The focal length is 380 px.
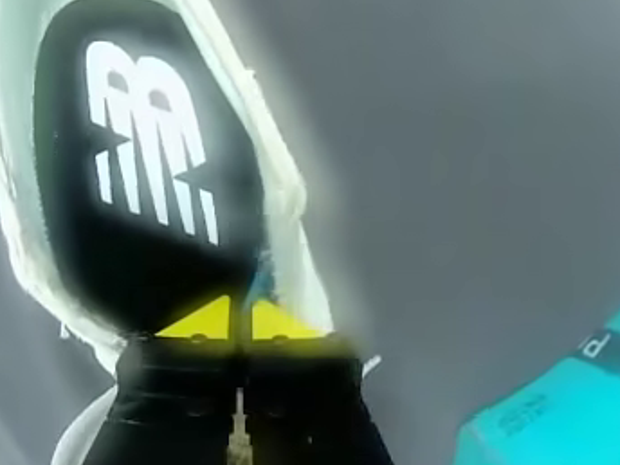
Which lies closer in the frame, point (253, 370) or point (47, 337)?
point (253, 370)

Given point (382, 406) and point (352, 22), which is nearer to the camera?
point (352, 22)

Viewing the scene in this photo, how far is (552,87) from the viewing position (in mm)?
217

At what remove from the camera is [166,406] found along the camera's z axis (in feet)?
0.237

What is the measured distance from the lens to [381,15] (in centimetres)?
17.7

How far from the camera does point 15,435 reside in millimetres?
185

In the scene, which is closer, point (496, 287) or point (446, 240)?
point (446, 240)

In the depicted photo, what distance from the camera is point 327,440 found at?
0.227 ft

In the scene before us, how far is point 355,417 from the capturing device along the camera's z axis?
0.250 ft

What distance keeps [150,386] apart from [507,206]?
0.739ft

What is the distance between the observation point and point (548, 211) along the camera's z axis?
23.7 centimetres

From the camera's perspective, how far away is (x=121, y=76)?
0.439 feet

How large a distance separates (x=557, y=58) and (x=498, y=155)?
0.099m

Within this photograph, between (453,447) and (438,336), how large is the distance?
0.130 m

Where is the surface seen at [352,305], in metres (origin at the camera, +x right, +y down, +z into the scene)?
(0.024, 0.041, 0.210)

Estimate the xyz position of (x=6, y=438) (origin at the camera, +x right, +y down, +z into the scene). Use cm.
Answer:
(-20.8, 17.1, 18.4)

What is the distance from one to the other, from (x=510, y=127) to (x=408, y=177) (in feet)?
0.277

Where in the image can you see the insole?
(154, 148)
